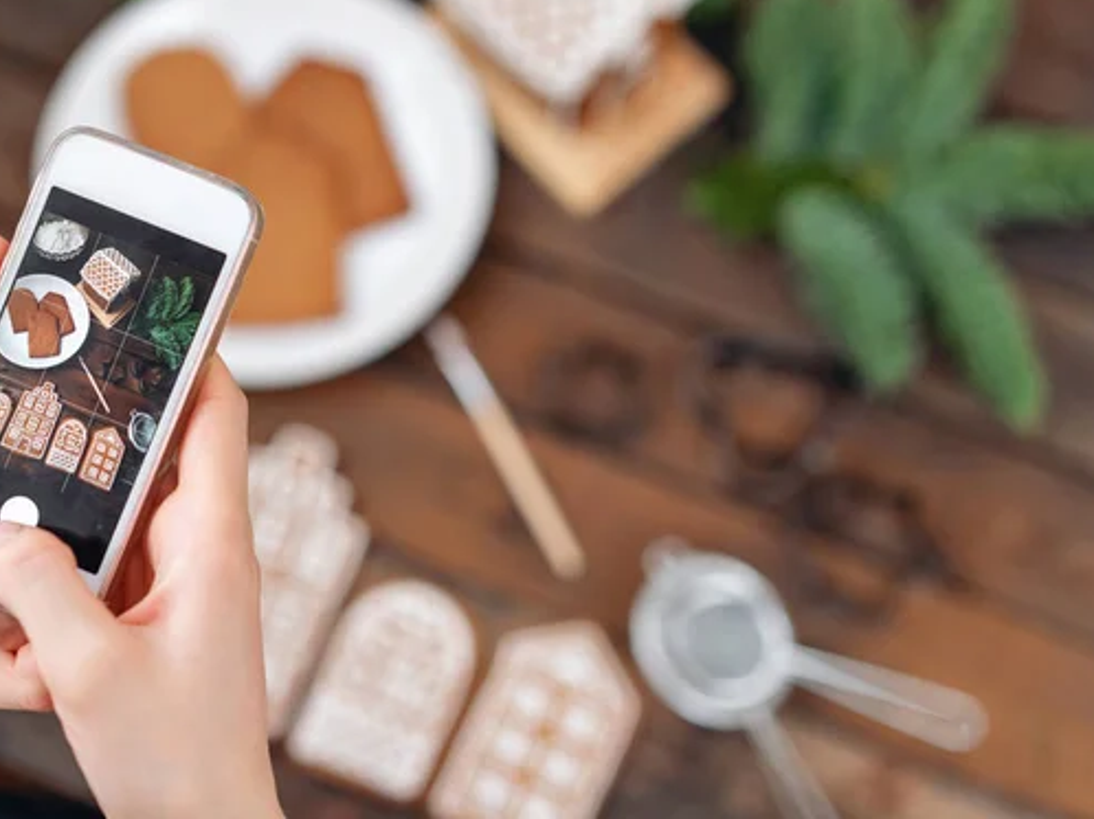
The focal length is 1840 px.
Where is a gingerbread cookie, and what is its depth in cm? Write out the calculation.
Position in the image: (299, 554)
Opposite edges: (282, 734), (306, 427)
Apparent size = sqrt((306 - 282)**2 + (734 - 427)**2) = 308 px
True size ~ 15.5 cm
Distance from the camera = focal length * true size / apparent size = 1840 * 15.5 / 308 = 92.6 cm
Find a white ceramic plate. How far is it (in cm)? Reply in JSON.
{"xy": [405, 99], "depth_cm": 97.1}
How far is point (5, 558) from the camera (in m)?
0.680
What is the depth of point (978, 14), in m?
0.907
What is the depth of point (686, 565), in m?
0.924
